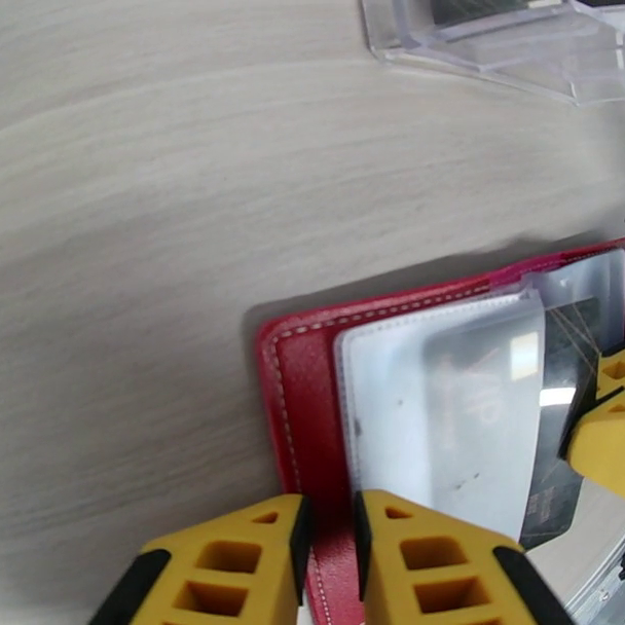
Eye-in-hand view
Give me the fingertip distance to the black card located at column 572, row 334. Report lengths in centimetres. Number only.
8.1
